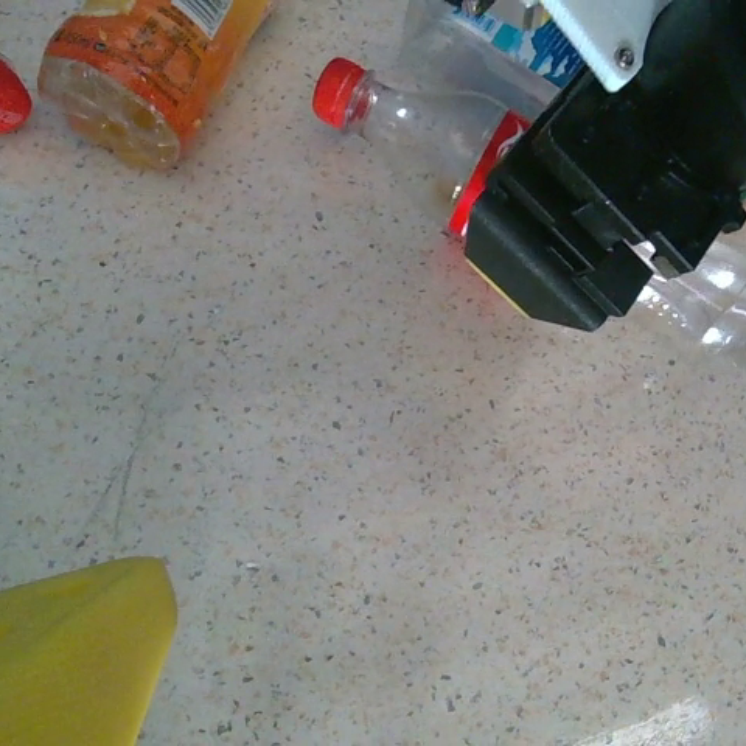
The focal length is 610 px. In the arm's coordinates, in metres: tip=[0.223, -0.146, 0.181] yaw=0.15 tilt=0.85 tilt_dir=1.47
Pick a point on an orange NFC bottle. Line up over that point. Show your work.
Orange NFC bottle: at (134, 70)
Spot straight below the gripper: (354, 591)
Offset right in the picture ≈ -0.105 m
Offset up in the picture ≈ 0.191 m
Picture right, in the arm's axes = (cos(yaw), sin(yaw)) = (cos(0.15), sin(0.15)) = (0.989, 0.149)
Picture up, in the arm's axes = (-sin(yaw), cos(yaw)) = (-0.149, 0.989)
Move = offset right × picture right + offset up × picture up = -0.105 × (0.989, 0.149) + 0.191 × (-0.149, 0.989) = (-0.132, 0.173) m
Goal = tip + move = (0.223, -0.146) + (-0.132, 0.173) = (0.091, 0.027) m
Length of the move = √((-0.132)² + 0.173²) = 0.218 m
Lined up already (within 0.02 m)? 0.218 ≥ 0.02, so no
